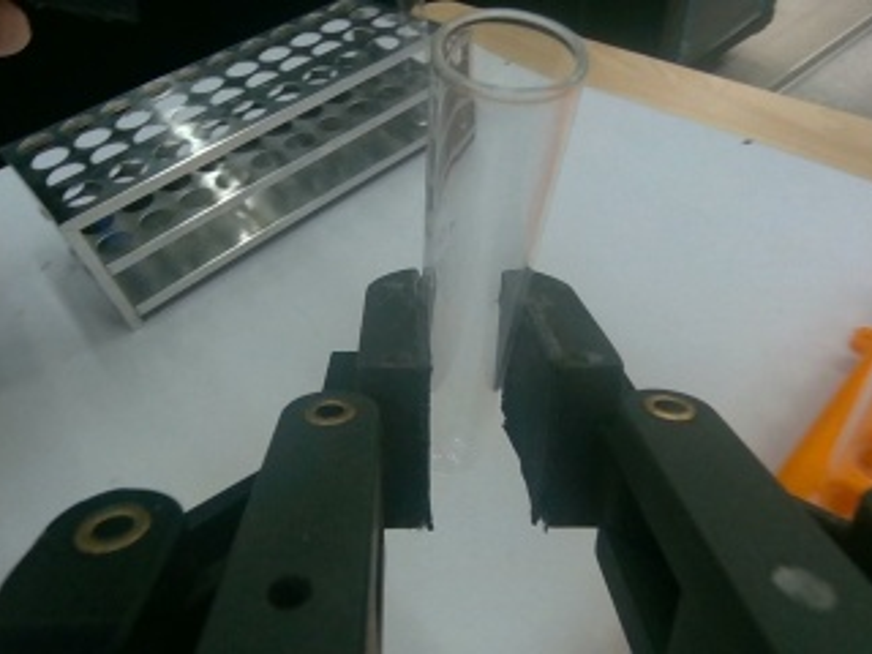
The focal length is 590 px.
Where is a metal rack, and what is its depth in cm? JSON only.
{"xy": [200, 162], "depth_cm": 29.4}
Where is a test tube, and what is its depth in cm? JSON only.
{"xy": [508, 58], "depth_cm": 6.8}
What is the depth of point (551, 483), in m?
0.082
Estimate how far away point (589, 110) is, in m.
0.409
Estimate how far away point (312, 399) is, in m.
0.076
